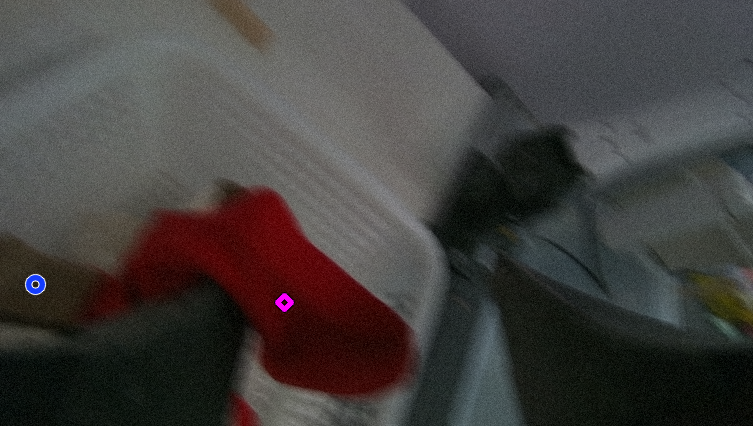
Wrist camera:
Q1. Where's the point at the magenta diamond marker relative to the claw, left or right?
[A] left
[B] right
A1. [A]

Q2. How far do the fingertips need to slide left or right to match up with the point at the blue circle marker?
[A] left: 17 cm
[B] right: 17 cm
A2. [A]

